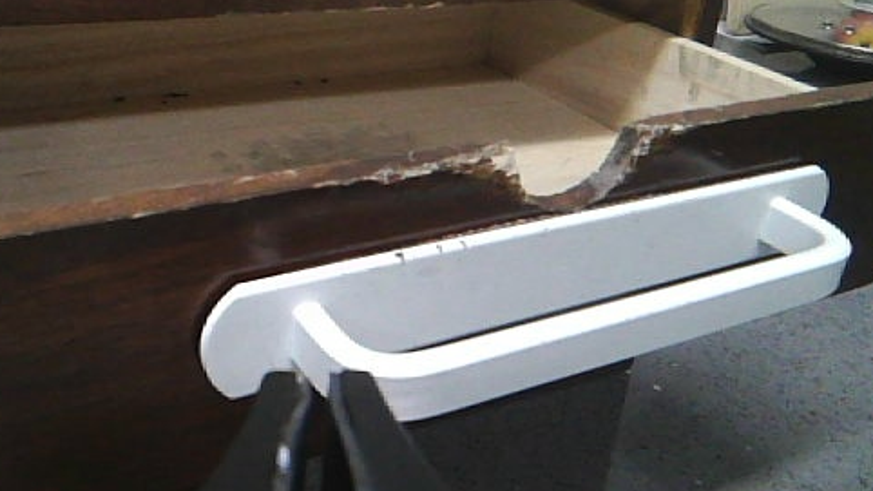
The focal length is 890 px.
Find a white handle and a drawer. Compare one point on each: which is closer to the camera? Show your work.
White handle: at (652, 272), depth ~ 19.8 cm
Drawer: at (96, 158), depth ~ 35.0 cm
Depths: 19.8 < 35.0
Answer: white handle
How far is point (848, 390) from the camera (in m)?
0.460
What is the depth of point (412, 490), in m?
0.083
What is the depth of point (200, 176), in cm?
34.0
